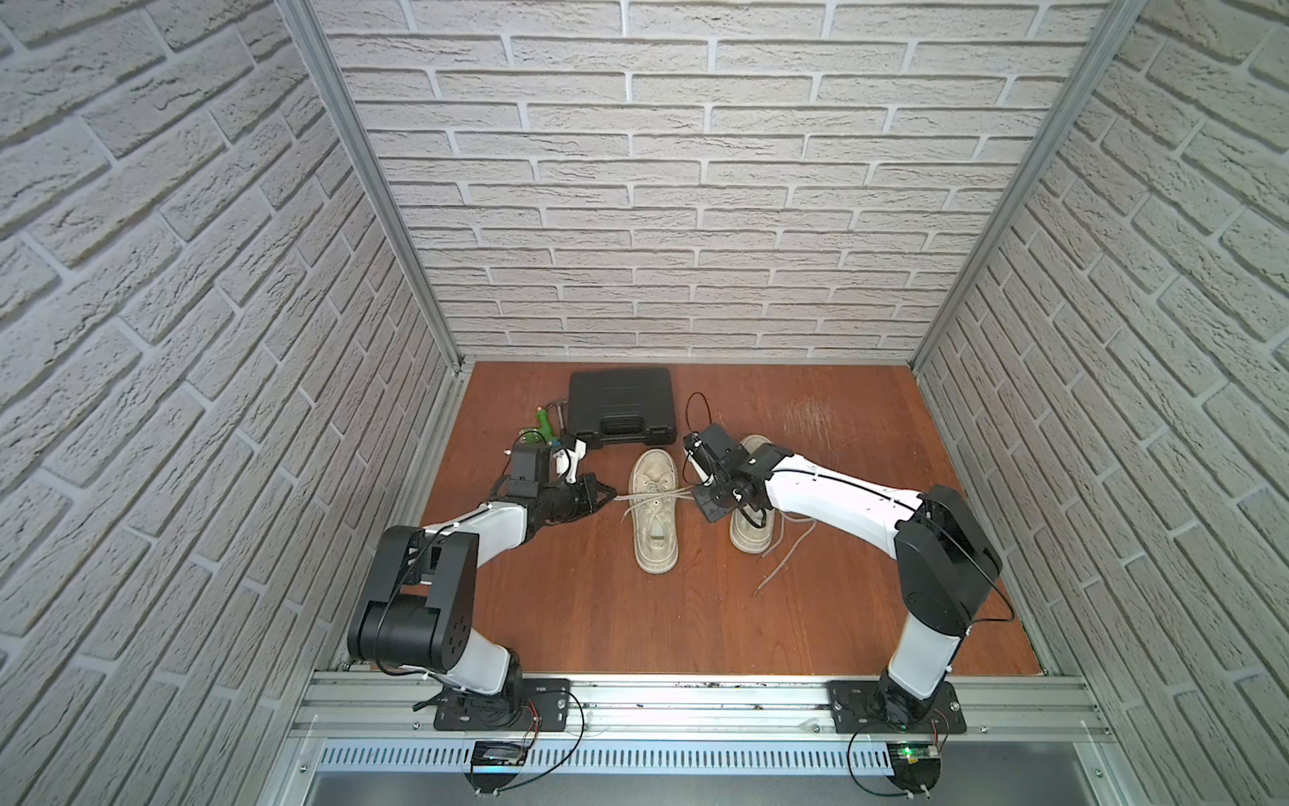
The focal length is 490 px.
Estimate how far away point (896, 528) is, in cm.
49.5
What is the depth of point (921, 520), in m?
0.512
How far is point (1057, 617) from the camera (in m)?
0.836
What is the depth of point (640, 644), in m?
0.818
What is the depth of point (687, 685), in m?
0.787
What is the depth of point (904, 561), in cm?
48.2
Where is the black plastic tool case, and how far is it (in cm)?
(634, 402), 107.8 cm
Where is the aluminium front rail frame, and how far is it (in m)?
(1032, 741), 0.741 m
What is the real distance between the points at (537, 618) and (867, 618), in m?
0.573
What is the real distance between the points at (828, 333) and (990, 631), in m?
0.697
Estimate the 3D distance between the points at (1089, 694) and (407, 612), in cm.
101.0
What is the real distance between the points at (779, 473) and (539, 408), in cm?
65.9
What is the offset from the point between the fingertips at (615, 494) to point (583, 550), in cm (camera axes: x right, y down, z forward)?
-6.1, 10.7, 0.1
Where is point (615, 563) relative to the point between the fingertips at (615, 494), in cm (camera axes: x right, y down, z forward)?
0.2, 12.7, -1.6
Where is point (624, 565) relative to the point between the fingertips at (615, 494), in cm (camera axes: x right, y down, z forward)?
1.8, 12.8, -2.1
